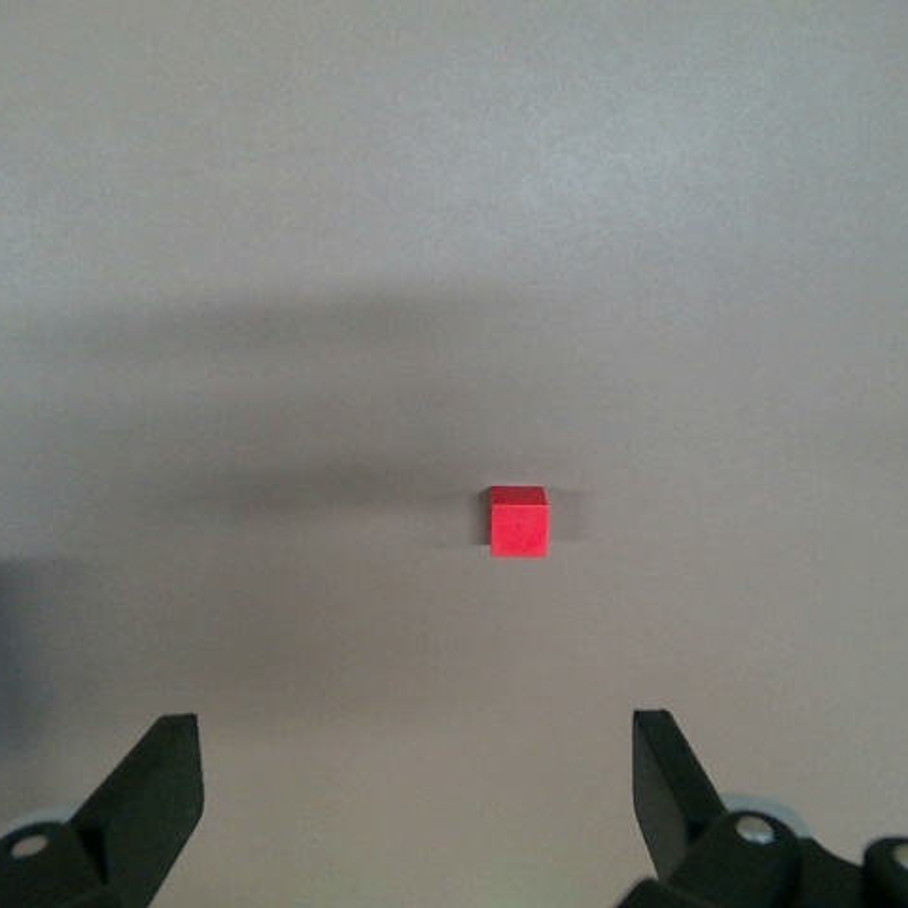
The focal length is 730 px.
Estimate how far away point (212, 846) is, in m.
0.57
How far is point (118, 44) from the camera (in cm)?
40.5
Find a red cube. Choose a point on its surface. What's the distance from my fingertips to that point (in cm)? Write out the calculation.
Where the fingertips would meet: pixel (417, 723), depth ≈ 16.4 cm
Red cube: pixel (519, 506), depth ≈ 45.2 cm
Ahead = object depth - fingertip depth = 45.2 - 16.4 = 28.8 cm
Right of the fingertips ≈ 4.4 cm
Down from the fingertips ≈ -3.0 cm
Total distance = √(ahead² + right² + down²) = √(28.8² + 4.4² + (-3.0)²) = 29.3 cm
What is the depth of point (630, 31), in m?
0.40
